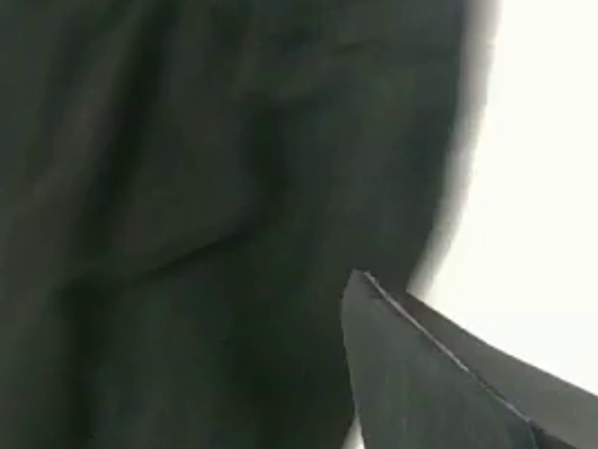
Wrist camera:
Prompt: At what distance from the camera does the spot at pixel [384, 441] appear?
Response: The camera is 131 millimeters from the spot at pixel [384, 441].

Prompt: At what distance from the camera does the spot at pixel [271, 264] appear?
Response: The camera is 244 millimeters from the spot at pixel [271, 264].

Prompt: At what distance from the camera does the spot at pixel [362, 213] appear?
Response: The camera is 236 millimeters from the spot at pixel [362, 213].

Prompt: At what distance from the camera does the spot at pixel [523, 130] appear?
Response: The camera is 232 millimeters from the spot at pixel [523, 130].

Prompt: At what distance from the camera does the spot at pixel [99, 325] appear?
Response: The camera is 259 millimeters from the spot at pixel [99, 325].

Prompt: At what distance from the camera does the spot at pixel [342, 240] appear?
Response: The camera is 238 millimeters from the spot at pixel [342, 240].

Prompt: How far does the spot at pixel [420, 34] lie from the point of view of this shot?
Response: 227 millimeters.

